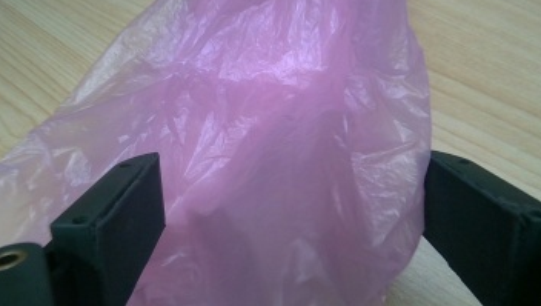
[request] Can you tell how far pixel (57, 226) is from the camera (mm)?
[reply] Around 60 mm
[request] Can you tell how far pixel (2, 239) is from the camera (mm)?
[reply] Around 90 mm
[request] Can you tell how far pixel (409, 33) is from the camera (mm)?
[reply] Around 166 mm
